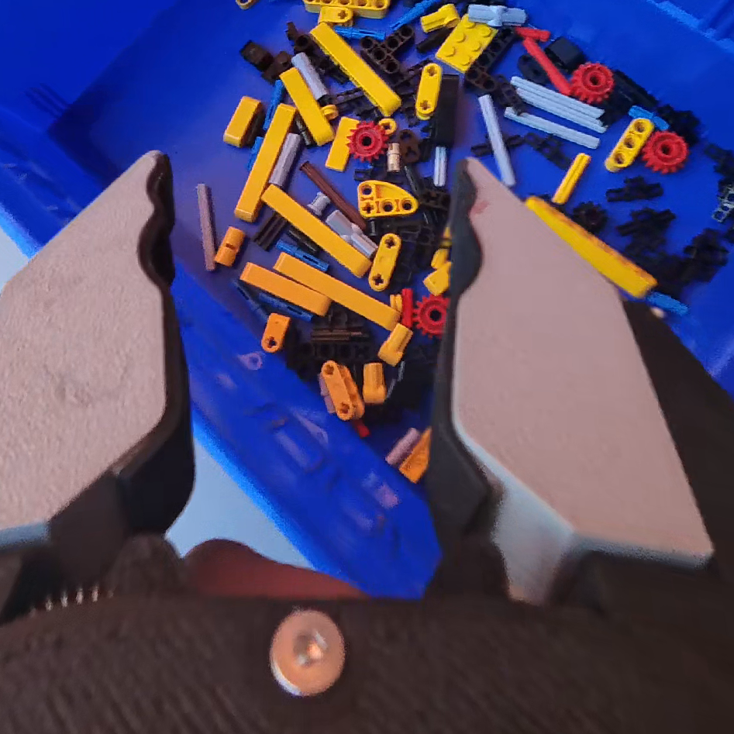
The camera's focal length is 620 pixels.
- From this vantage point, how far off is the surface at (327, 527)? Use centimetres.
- Depth: 17.2 centimetres.
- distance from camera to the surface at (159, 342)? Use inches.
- The surface at (159, 342) sits about 3.3 inches away.
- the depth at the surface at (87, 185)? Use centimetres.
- The surface at (87, 185) sits about 24.9 centimetres away.
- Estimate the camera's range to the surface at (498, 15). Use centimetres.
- The camera is 24.2 centimetres from the surface at (498, 15).
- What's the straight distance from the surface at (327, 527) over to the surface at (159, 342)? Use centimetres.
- Close to 10.0 centimetres.
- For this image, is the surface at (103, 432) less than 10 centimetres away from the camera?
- yes
